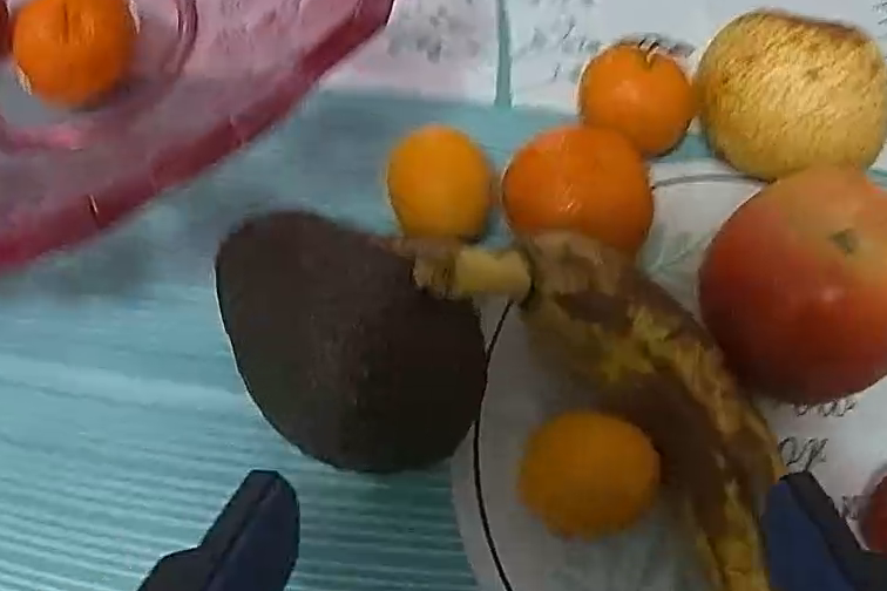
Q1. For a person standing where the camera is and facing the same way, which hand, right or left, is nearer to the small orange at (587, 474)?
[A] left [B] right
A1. B

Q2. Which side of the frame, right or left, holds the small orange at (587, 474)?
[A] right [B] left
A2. A

